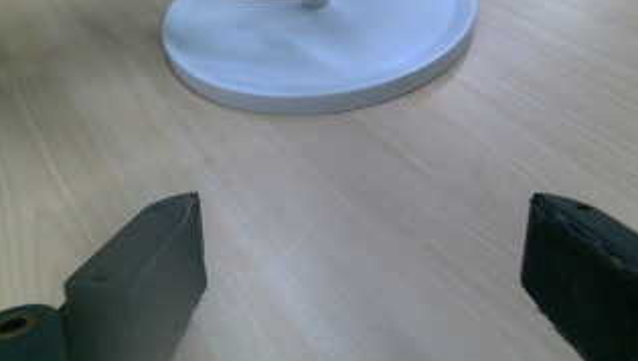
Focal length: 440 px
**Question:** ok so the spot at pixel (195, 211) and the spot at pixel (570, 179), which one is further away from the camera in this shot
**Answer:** The spot at pixel (570, 179).

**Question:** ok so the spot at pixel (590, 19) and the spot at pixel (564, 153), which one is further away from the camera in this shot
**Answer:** The spot at pixel (590, 19).

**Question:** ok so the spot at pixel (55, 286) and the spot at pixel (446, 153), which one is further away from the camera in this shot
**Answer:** The spot at pixel (446, 153).

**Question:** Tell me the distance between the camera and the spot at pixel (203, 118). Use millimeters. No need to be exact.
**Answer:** Approximately 246 millimetres.

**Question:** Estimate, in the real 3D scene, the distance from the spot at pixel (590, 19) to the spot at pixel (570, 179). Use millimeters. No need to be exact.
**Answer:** Approximately 143 millimetres.

